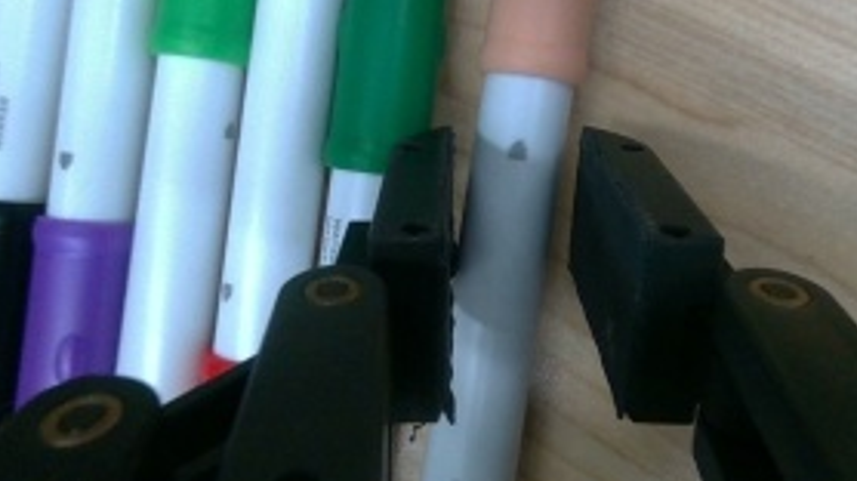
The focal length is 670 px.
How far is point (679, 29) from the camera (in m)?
0.114
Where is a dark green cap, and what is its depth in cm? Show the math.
Position in the image: (393, 10)
Endpoints: (339, 23), (443, 35)
Span in pixels = √((443 - 339)² + (35 - 23)²) = 105 px
Physical span ≈ 1.7 cm
Depth = focal length × physical span / span in pixels = 670 × 1.7 / 105 = 10.8 cm
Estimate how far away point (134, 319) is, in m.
0.111
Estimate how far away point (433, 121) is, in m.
0.119
